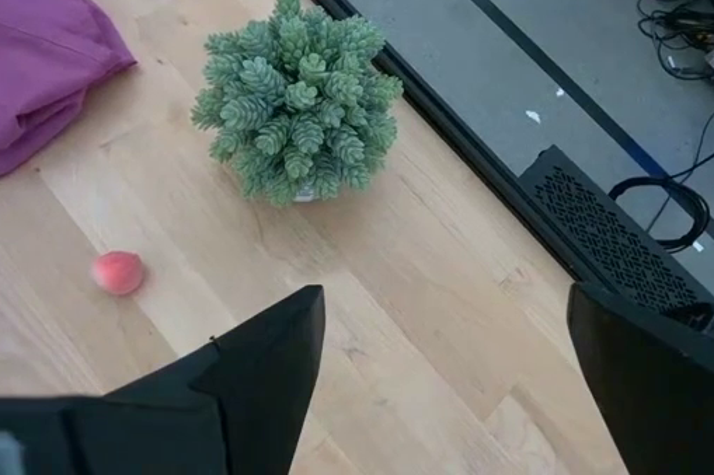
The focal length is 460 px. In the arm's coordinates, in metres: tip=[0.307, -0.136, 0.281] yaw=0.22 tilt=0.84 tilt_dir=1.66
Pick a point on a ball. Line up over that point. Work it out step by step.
Ball: pixel (117, 271)
Where the gripper would land: (365, 410)
Gap right in the picture ≈ -0.191 m
Gap up in the picture ≈ 0.087 m
Picture right, in the arm's axes = (cos(yaw), sin(yaw)) = (cos(0.22), sin(0.22)) = (0.976, 0.218)
Picture up, in the arm's axes = (-sin(yaw), cos(yaw)) = (-0.218, 0.976)
Move = gap right × picture right + gap up × picture up = -0.191 × (0.976, 0.218) + 0.087 × (-0.218, 0.976) = (-0.205, 0.043) m
Goal = tip + move = (0.307, -0.136) + (-0.205, 0.043) = (0.102, -0.093) m
Length of the move = √((-0.205)² + 0.043²) = 0.209 m
Lined up to begin with (within 0.02 m)? 0.209 ≥ 0.02, so no
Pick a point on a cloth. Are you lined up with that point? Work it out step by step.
Cloth: pixel (39, 48)
Where the gripper would land: (365, 410)
Gap right in the picture ≈ -0.286 m
Gap up in the picture ≈ 0.263 m
Picture right, in the arm's axes = (cos(yaw), sin(yaw)) = (cos(0.22), sin(0.22)) = (0.976, 0.218)
Picture up, in the arm's axes = (-sin(yaw), cos(yaw)) = (-0.218, 0.976)
Move = gap right × picture right + gap up × picture up = -0.286 × (0.976, 0.218) + 0.263 × (-0.218, 0.976) = (-0.336, 0.194) m
Goal = tip + move = (0.307, -0.136) + (-0.336, 0.194) = (-0.029, 0.058) m
Length of the move = √((-0.336)² + 0.194²) = 0.388 m
Lined up (within 0.02 m)? 0.388 ≥ 0.02, so no
